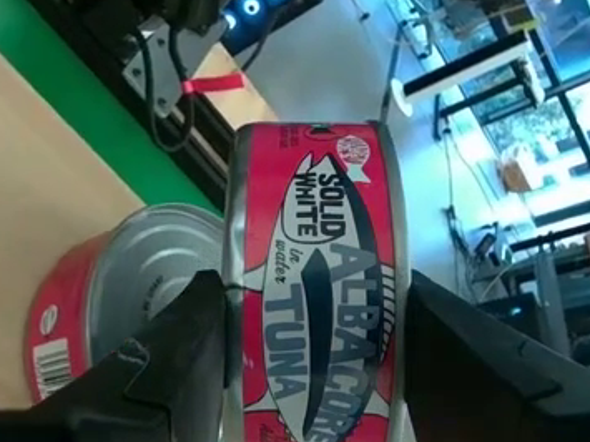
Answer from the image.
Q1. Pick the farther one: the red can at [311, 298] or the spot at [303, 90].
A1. the spot at [303, 90]

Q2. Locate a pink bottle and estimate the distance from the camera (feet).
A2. This photo doesn't show any pink bottle.

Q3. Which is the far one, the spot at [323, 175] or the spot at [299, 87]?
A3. the spot at [299, 87]

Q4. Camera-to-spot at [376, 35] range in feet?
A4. 12.4 feet

